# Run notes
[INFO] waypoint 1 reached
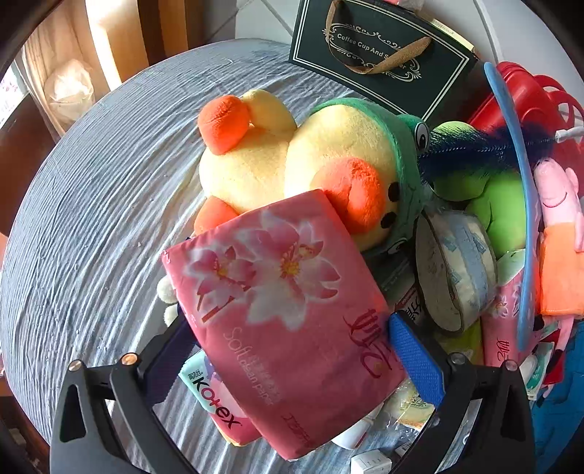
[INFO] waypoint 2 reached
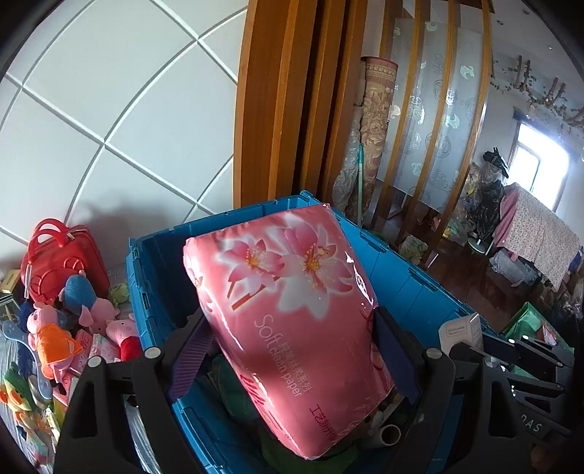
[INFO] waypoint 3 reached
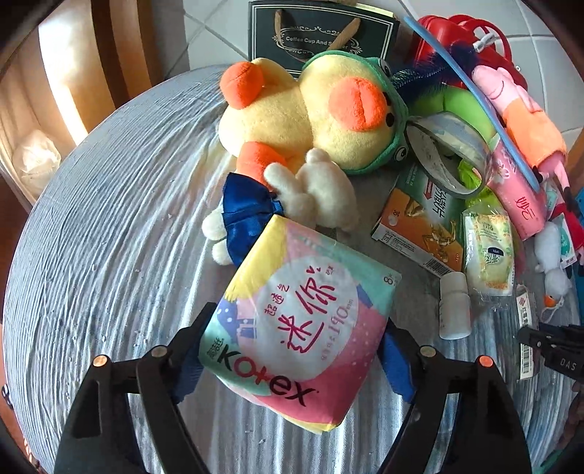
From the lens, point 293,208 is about 146 mm away.
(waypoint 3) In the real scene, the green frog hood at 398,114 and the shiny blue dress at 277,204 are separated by 138 mm, point to point.
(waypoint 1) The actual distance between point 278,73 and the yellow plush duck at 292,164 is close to 304 mm.
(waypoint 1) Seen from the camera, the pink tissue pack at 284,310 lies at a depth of 91 mm.
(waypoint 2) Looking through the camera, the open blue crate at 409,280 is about 361 mm away.
